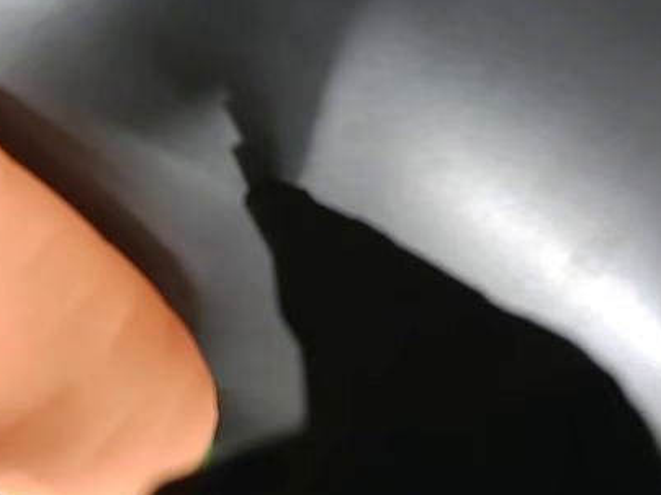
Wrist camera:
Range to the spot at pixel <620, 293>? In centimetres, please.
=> around 16.7 centimetres
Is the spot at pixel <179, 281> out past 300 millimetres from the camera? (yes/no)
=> no
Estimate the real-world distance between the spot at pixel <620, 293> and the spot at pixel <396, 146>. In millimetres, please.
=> around 78 millimetres
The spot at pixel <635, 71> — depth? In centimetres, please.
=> around 12.8 centimetres
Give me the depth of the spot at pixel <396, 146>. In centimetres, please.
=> around 13.0 centimetres
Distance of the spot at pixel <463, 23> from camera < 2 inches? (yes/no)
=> no
